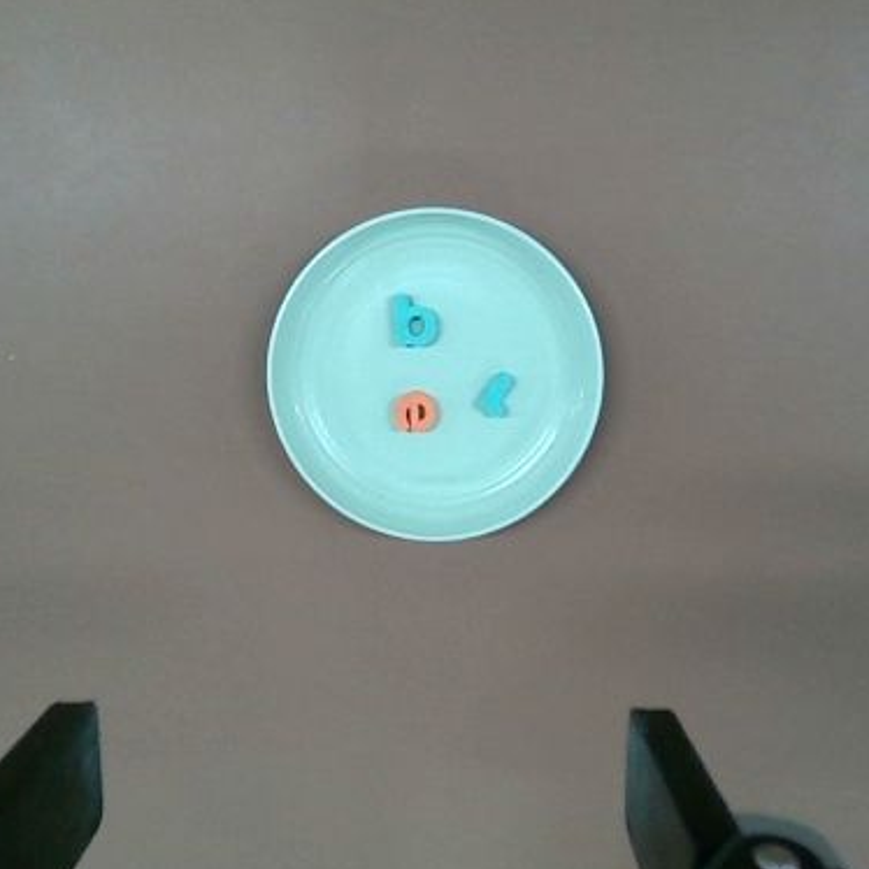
left shift needed to align gripper with the blue plate at [437, 303]? Write 1 for yes and 0 for no.
0
Q: Based on the wrist camera image, which vertical direction must the end effector shift to point directly at the blue plate at [437, 303]?
Up.
How far away along the pointing direction is the blue plate at [437, 303] from the gripper fingertips?
39.1 cm.
